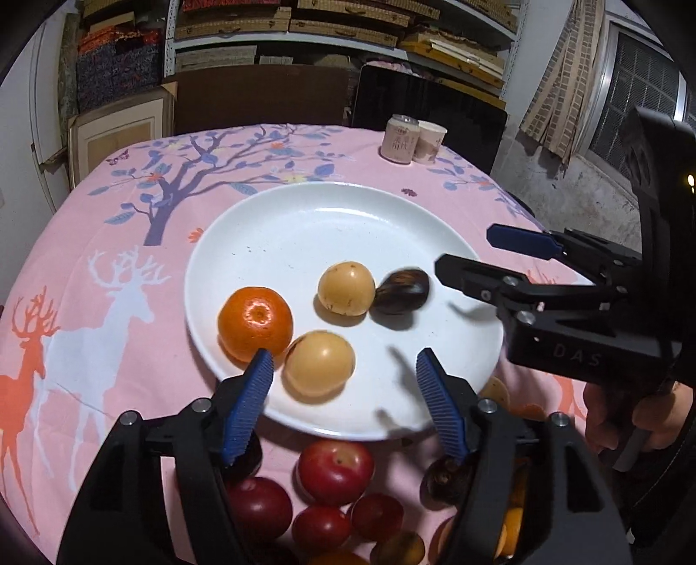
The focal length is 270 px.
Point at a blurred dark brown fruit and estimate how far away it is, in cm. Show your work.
Pixel: (400, 291)
Edge pixels: (400, 269), (400, 314)
Span in the image = 314 - 269 = 45 px
True span ~ 3.4 cm
Distance from the camera = focal length * true span / span in the image = 270 * 3.4 / 45 = 20.4 cm
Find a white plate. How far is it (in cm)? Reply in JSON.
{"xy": [304, 226], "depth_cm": 26.6}
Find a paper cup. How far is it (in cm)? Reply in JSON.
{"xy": [428, 141], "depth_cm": 46.2}
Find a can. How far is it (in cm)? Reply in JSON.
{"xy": [399, 138], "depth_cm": 43.8}
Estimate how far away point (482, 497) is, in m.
0.04
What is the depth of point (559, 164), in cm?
103.3
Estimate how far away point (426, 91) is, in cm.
105.0
